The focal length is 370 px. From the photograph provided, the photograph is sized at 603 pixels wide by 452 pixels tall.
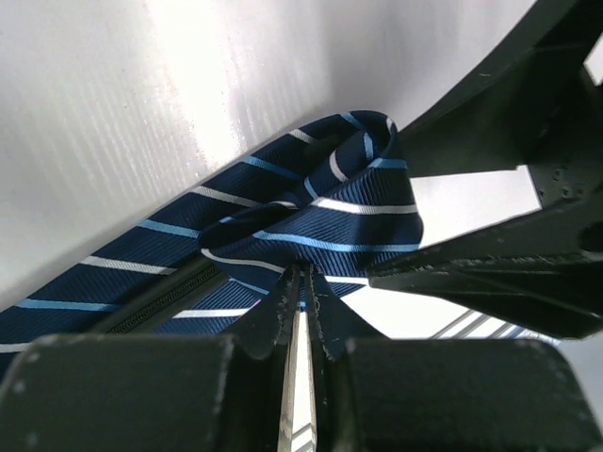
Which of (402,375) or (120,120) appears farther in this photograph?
(120,120)

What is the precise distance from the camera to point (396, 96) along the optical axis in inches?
7.63

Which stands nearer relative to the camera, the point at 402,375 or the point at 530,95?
the point at 402,375

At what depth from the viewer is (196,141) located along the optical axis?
0.485 ft

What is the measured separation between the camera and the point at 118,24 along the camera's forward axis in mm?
124

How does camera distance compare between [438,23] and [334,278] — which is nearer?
[334,278]

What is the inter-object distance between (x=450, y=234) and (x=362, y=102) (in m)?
0.122

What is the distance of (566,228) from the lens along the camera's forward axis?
104mm

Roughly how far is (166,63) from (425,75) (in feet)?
0.449

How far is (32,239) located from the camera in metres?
0.128

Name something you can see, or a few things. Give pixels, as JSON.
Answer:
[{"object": "tie", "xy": [320, 217]}]

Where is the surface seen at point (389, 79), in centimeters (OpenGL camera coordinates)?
(4.5, 7.5, -18.8)

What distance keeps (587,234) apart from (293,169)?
0.106 m

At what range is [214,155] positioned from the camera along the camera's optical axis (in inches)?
6.03

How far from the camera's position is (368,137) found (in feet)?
0.474

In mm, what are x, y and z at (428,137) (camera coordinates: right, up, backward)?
(56, 38, -162)

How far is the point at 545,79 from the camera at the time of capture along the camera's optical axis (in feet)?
0.445

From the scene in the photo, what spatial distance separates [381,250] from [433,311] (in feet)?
0.482
